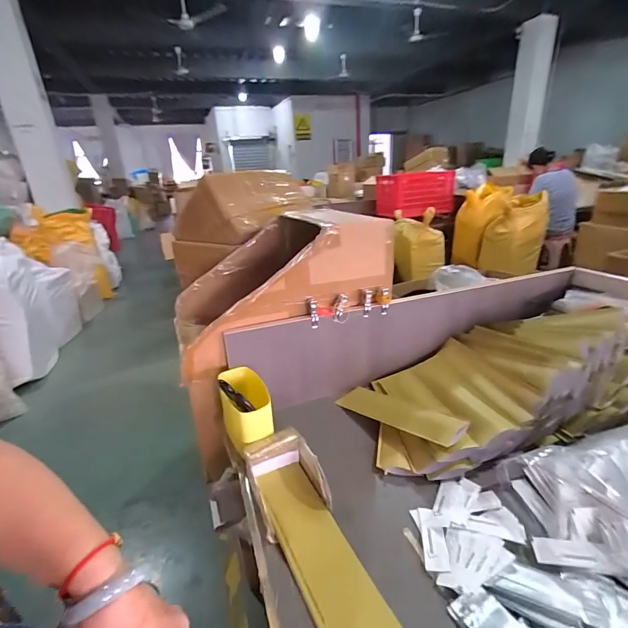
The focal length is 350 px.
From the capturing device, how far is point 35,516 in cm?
29.2

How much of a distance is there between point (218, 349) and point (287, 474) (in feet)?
0.894

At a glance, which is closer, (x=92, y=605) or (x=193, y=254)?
(x=92, y=605)

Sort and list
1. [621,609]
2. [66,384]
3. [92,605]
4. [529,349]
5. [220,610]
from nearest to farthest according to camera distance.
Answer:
1. [92,605]
2. [621,609]
3. [529,349]
4. [220,610]
5. [66,384]

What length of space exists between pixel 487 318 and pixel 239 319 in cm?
61.6

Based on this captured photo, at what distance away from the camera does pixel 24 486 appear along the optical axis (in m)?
0.302

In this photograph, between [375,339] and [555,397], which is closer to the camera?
[555,397]

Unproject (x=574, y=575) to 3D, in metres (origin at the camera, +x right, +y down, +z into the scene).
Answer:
(0.321, 0.323, 0.429)

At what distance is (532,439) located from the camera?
24.80 inches

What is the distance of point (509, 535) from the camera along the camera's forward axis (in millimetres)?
471

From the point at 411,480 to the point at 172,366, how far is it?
2.021m

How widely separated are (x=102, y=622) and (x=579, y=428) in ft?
2.387

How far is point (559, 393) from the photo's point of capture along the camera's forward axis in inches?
24.10

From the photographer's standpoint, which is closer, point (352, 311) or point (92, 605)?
point (92, 605)

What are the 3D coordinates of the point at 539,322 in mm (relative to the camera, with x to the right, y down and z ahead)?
(505, 20, 779)

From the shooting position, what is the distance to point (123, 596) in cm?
27.8

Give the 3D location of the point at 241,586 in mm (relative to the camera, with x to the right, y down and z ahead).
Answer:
(-212, 802, 1024)

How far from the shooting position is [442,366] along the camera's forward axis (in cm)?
77.5

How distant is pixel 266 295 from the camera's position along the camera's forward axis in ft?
2.316

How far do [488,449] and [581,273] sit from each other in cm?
64.3

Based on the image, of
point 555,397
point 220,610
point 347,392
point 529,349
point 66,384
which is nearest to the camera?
point 555,397

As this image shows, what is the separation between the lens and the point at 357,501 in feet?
1.824

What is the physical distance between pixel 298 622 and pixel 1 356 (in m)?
2.471
